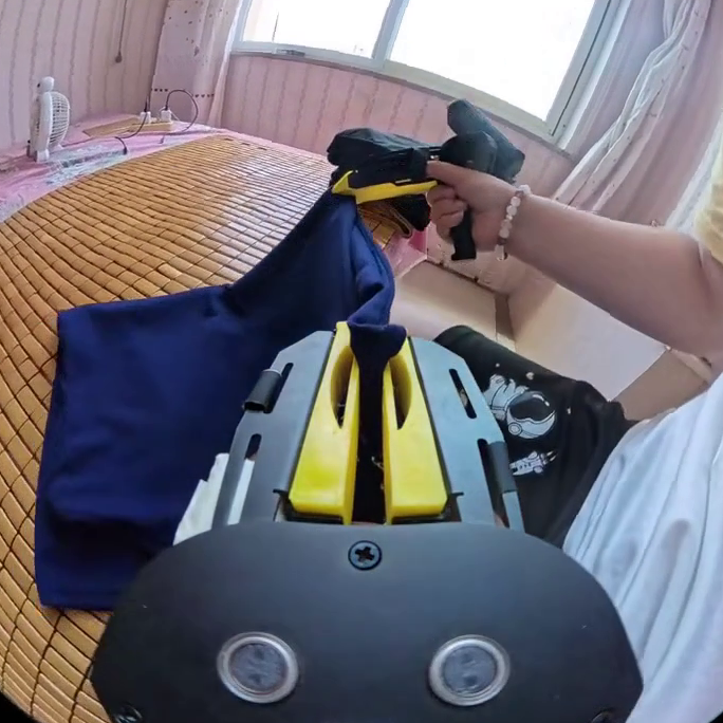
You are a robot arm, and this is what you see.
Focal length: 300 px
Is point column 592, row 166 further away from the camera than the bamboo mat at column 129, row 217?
yep
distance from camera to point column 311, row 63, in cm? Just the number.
109.7
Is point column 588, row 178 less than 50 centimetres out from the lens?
nope
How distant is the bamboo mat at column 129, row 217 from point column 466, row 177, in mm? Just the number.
661
